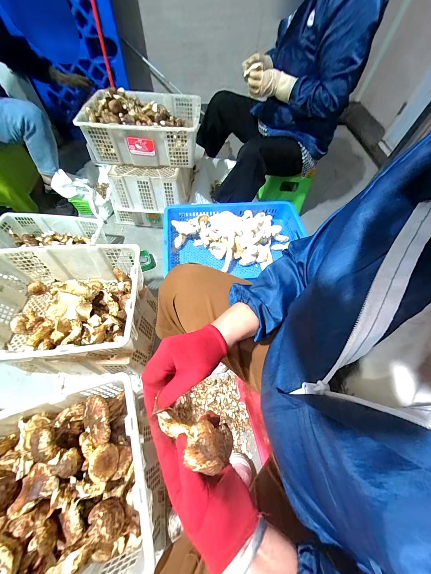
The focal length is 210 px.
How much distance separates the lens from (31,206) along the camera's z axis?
48.72 inches

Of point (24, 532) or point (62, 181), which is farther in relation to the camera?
point (62, 181)

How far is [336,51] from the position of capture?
65.6 cm

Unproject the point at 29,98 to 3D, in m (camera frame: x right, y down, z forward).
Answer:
(-1.285, -1.305, 1.430)

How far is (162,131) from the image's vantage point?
0.80 m

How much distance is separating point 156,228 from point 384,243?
117.4 centimetres

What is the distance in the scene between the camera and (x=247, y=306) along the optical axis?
0.33 meters

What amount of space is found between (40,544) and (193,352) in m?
0.51

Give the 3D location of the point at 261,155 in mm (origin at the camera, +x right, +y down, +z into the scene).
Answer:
(183, -520, 817)

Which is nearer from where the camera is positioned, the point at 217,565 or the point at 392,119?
the point at 217,565

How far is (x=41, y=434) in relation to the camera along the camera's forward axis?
446mm

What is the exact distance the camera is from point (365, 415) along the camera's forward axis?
11.7 cm

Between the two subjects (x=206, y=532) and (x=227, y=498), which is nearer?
(x=206, y=532)

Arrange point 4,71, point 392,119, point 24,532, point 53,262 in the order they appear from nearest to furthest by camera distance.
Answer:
point 24,532 < point 53,262 < point 4,71 < point 392,119

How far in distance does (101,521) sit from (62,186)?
133.5cm

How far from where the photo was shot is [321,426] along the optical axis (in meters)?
0.16

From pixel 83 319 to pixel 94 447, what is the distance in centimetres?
33.7

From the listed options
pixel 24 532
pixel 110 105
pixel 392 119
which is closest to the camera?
pixel 24 532

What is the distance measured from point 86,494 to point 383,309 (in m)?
0.64

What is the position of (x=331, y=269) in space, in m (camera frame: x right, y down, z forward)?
(0.102, -0.016, 0.181)

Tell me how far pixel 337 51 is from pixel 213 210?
62.8 cm

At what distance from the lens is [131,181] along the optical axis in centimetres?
91.3

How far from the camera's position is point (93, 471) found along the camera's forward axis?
432 millimetres
